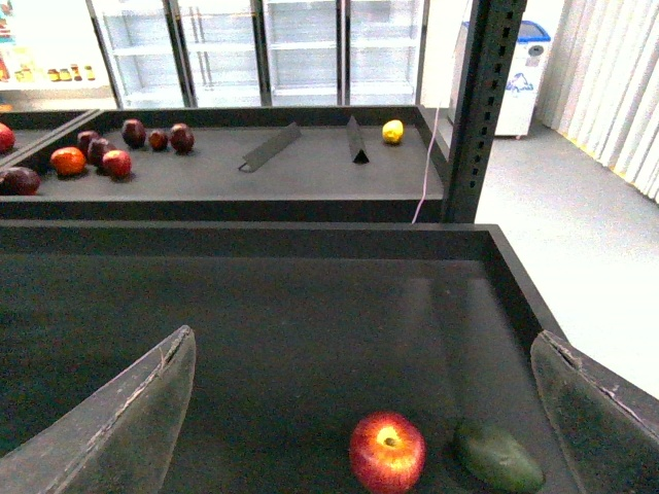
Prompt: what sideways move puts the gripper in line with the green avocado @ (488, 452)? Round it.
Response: Right by 16 centimetres

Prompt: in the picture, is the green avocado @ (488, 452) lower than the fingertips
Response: Yes

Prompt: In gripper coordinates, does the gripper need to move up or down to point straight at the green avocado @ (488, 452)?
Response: Down

